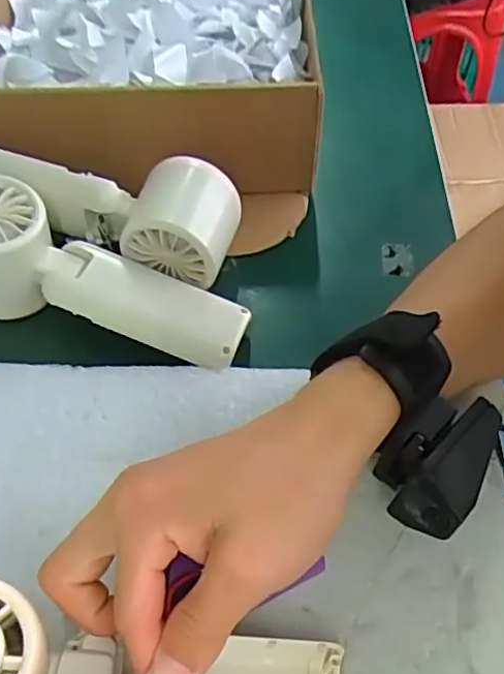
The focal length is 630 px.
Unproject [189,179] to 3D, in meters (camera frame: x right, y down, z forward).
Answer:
(-0.033, -0.082, 0.352)

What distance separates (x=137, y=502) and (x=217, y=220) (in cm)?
18.8

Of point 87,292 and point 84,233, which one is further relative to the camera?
point 84,233

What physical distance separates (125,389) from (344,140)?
261 mm

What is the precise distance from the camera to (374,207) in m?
0.43

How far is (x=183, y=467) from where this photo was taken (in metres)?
0.21

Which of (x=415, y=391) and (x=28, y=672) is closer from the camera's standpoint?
(x=28, y=672)

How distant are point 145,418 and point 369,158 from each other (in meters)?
0.26

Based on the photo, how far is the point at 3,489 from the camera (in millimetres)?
285

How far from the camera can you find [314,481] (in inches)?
8.35

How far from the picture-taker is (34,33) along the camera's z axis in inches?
17.29

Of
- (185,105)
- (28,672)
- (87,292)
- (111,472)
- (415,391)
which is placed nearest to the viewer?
(28,672)

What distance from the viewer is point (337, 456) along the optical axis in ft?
0.73

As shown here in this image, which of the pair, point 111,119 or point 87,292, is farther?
point 111,119

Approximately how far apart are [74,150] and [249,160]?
0.10 m

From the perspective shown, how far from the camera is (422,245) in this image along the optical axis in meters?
0.42

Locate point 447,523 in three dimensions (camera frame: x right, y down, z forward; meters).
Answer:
(0.079, 0.075, 0.242)

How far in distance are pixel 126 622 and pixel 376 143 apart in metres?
0.38

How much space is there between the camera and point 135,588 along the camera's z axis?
201 mm

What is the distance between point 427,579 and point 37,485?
0.599 ft

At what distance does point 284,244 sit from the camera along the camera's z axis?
0.40m

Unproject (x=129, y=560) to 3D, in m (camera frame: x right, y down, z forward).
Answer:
(-0.041, 0.074, 0.201)

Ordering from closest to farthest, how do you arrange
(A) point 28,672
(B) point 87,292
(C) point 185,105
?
(A) point 28,672, (B) point 87,292, (C) point 185,105
